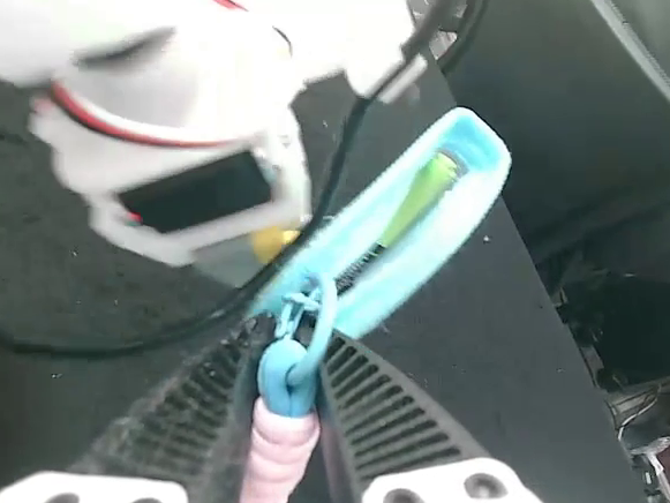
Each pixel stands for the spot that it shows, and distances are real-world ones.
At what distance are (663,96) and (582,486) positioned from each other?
0.369 m

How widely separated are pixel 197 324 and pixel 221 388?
8.71 inches

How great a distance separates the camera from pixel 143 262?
1.031 ft

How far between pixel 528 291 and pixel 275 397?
39.7 centimetres

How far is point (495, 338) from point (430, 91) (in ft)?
0.808

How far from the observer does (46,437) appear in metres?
0.259

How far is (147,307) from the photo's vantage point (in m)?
0.305

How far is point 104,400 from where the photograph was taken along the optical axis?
27.6 cm

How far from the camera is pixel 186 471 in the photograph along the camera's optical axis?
8.3 centimetres

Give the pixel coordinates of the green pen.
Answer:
(420, 190)

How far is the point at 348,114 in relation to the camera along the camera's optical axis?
44.3 cm

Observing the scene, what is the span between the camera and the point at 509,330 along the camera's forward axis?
1.426 ft

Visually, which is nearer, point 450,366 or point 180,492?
point 180,492

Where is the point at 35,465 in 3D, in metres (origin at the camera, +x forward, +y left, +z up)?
(0.253, 0.145, -0.103)

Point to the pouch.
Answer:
(426, 227)

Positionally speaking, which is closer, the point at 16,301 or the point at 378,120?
the point at 16,301

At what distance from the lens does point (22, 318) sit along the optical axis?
0.273m

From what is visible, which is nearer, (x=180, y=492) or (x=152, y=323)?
(x=180, y=492)

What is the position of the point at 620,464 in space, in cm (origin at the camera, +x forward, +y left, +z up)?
(43.5, -23.8, -17.7)
